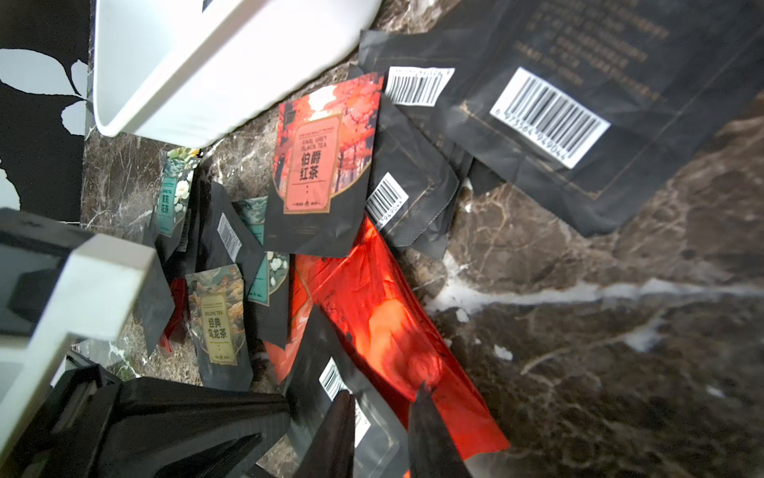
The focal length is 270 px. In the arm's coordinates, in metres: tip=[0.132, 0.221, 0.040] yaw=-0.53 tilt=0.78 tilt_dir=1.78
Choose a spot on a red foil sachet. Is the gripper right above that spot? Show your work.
Red foil sachet: pixel (392, 331)
Where the gripper would land: (401, 382)
Error right in the image ≈ -0.004 m
Error up in the image ≈ 0.019 m
Image right, in the arm's axes = (cos(yaw), sin(yaw)) = (cos(-0.53), sin(-0.53)) = (0.863, -0.506)
Image up, in the arm's axes = (-sin(yaw), cos(yaw)) = (0.506, 0.863)
Move = error right × image right + error up × image up = -0.004 × (0.863, -0.506) + 0.019 × (0.506, 0.863) = (0.006, 0.018) m
New position = tip + move = (0.132, 0.221) + (0.006, 0.018) = (0.138, 0.239) m
Distance to move = √(0.006² + 0.018²) = 0.019 m
Lined up (within 0.02 m)? 0.019 < 0.02, so yes
